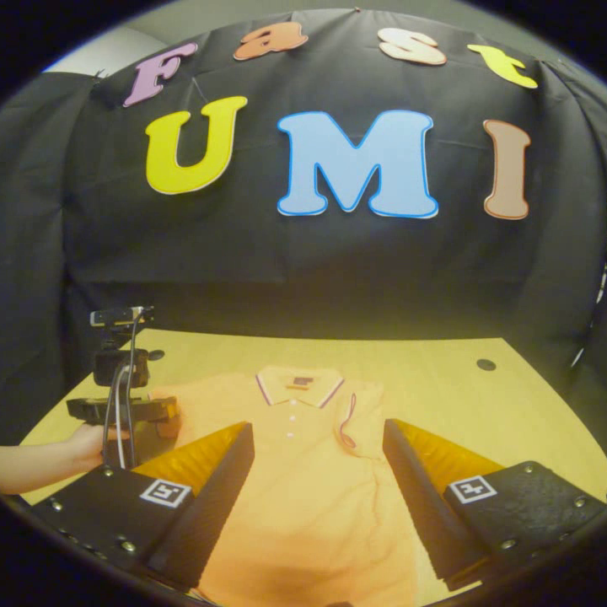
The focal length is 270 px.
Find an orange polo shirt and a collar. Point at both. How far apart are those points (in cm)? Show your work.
Orange polo shirt: pixel (318, 416), depth ≈ 43.4 cm
Collar: pixel (287, 384), depth ≈ 51.2 cm
Gap in the image plane ≈ 7.2 cm
Depth gap = 51.2 - 43.4 = 7.8 cm
Straight-line distance = sqrt(gap in the image plane^2 + depth gap^2) = sqrt(7.2^2 + 7.8^2) = 10.6 cm
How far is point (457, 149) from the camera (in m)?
0.44
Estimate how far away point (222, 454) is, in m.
0.10
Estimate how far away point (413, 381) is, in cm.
52.7
